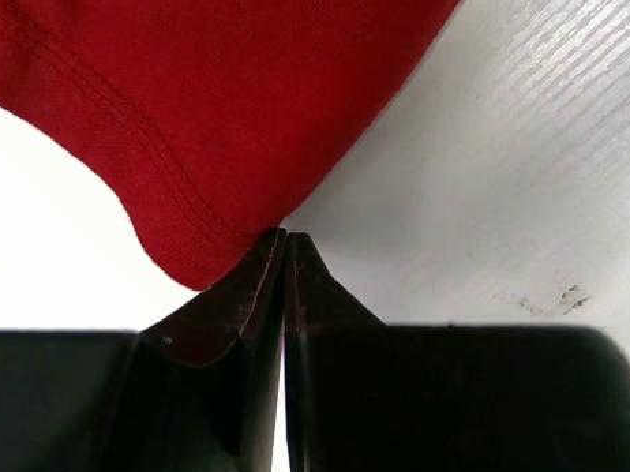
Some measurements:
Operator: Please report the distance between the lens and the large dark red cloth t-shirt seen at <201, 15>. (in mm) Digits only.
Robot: 123
